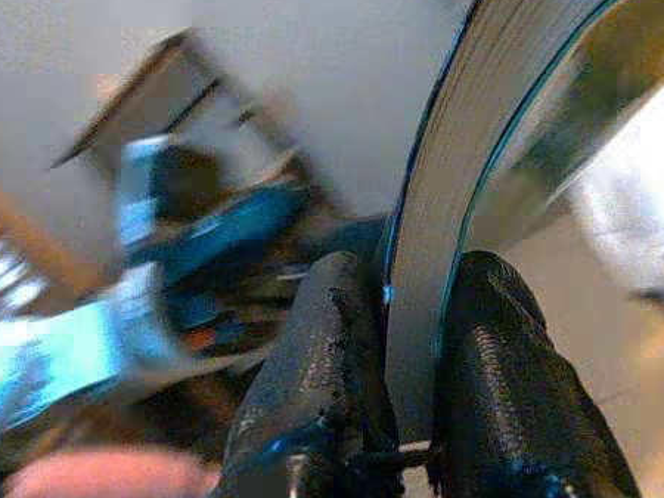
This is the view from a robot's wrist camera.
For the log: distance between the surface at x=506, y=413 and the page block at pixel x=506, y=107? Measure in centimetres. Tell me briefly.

Straight line: 3.1 centimetres.

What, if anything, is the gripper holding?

a thick book

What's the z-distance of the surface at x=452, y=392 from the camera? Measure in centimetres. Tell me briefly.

Somewhere near 6.9 centimetres.

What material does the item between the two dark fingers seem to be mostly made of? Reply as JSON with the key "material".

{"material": "paper"}

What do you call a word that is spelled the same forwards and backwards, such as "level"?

It is called a palindrome.

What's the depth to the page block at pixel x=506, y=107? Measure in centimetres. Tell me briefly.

6.2 centimetres or so.

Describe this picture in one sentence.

Two black textured gripper fingers pinch a thick, curved book with its page edges showing, in front of a blurry background of blue and brown clutter and a pale wall.

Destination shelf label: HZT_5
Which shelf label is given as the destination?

HZT_5

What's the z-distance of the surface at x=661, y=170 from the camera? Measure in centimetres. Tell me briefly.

Close to 53.0 centimetres.

